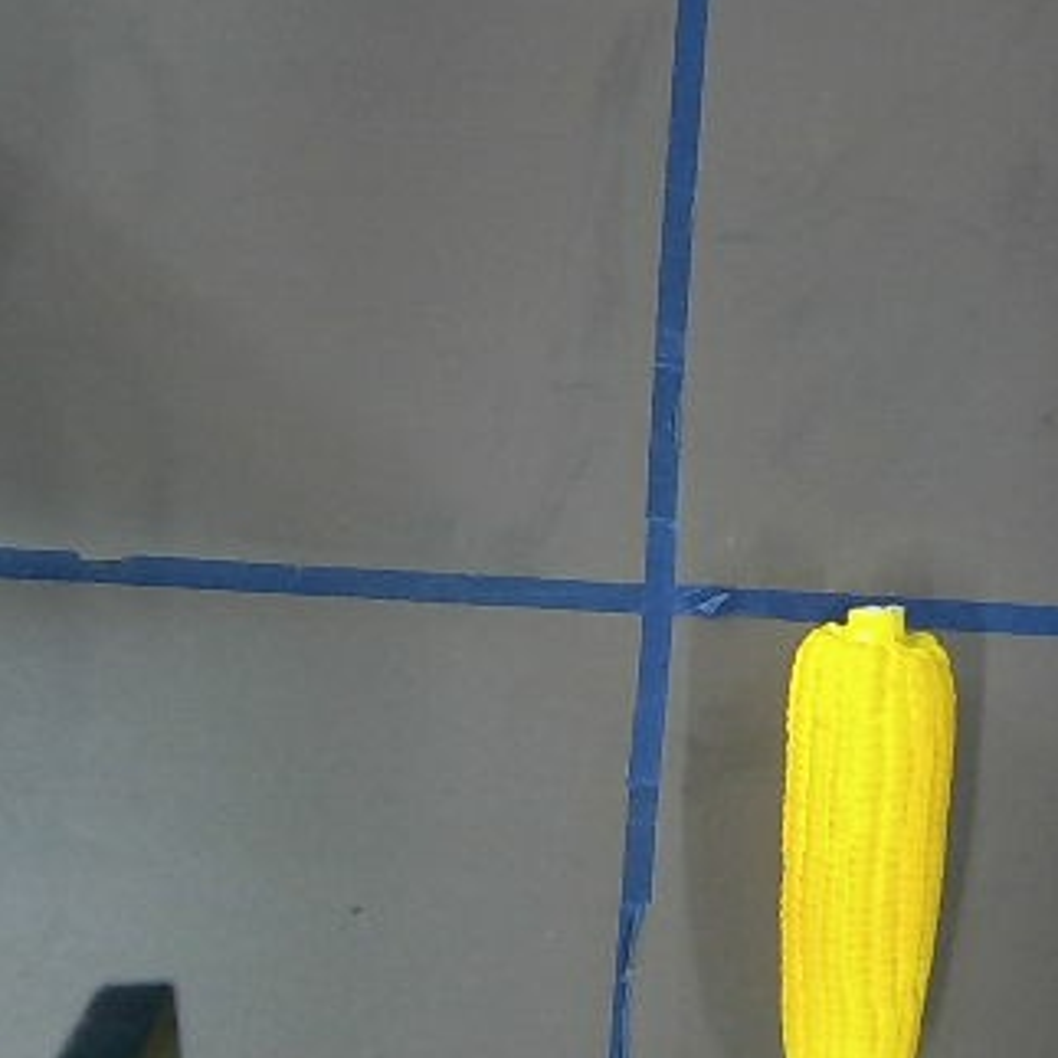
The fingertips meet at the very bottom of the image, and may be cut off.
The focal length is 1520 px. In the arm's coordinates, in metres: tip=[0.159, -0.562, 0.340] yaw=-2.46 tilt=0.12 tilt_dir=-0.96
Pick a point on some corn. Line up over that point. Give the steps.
Corn: at (866, 755)
Spot straight below the gripper: (561, 656)
Offset right in the image ≈ 0.089 m
Offset up in the image ≈ -0.026 m
Image right, in the arm's axes = (cos(yaw), sin(yaw)) = (cos(-2.46), sin(-2.46)) = (-0.777, -0.630)
Image up, in the arm's axes = (-sin(yaw), cos(yaw)) = (0.630, -0.777)
Move = offset right × image right + offset up × image up = 0.089 × (-0.777, -0.630) + (-0.026) × (0.630, -0.777) = (-0.086, -0.036) m
New position = tip + move = (0.159, -0.562) + (-0.086, -0.036) = (0.073, -0.598) m
Distance to move = √((-0.086)² + (-0.036)²) = 0.093 m
Lined up before the move (within 0.02 m)? 0.093 ≥ 0.02, so no
